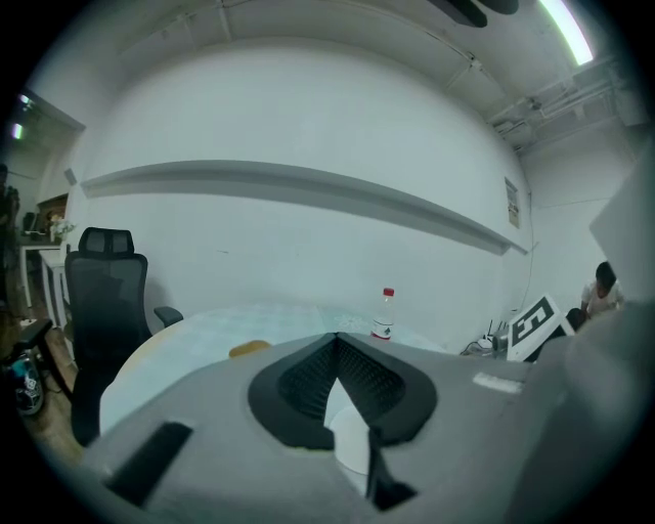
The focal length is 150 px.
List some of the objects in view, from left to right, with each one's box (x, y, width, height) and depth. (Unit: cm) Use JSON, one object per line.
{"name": "yellow object", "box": [229, 340, 42, 18], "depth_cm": 36.5}
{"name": "plastic bottle", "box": [372, 288, 23, 52], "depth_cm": 41.8}

